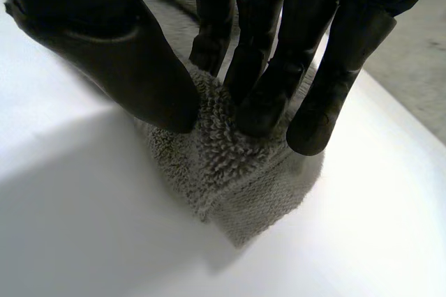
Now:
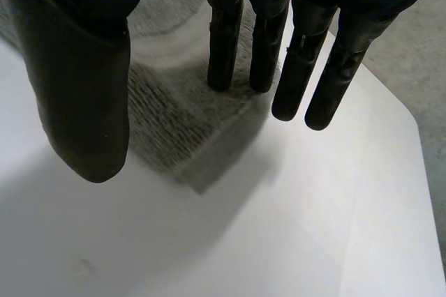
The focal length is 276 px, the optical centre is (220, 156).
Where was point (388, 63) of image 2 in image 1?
[439, 114]
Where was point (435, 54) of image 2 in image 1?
out of view
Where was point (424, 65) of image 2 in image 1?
out of view
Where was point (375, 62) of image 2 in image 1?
[424, 112]
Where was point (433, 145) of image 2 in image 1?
out of view
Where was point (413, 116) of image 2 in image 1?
out of view
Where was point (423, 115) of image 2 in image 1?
out of view
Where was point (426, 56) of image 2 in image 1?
out of view
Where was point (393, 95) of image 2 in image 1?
[445, 147]
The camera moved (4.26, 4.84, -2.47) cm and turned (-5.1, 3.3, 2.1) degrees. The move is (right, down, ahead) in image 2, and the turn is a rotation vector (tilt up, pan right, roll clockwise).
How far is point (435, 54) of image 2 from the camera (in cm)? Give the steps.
In image 1: out of view, so can't triangulate
Estimated depth ≈ 53.3 cm
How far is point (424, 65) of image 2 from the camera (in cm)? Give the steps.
In image 1: out of view, so can't triangulate
Estimated depth ≈ 55.0 cm
